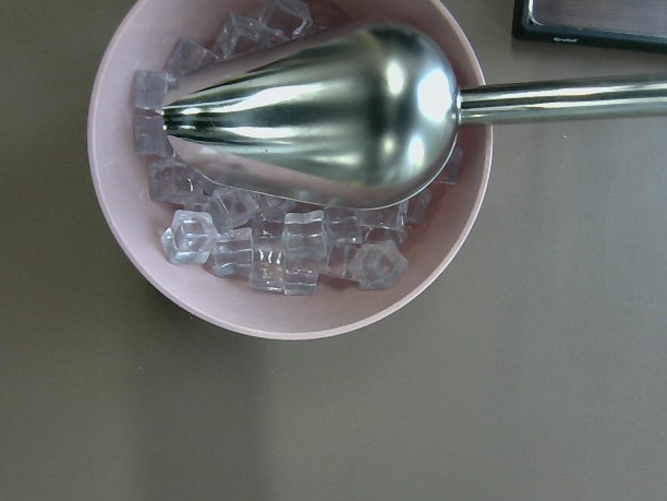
Operator: Estimate the distance from the camera to the surface at (234, 93).
1: 496 millimetres
2: 249 millimetres
3: 1970 millimetres
4: 989 millimetres
Robot: 2
Operator: Which is farther out, the surface at (62, 240) or the surface at (290, 40)?
1: the surface at (290, 40)
2: the surface at (62, 240)
Robot: 2
Operator: Can you tell how far the surface at (313, 139) is from the camera?
1: 172 millimetres
2: 245 millimetres
Robot: 2
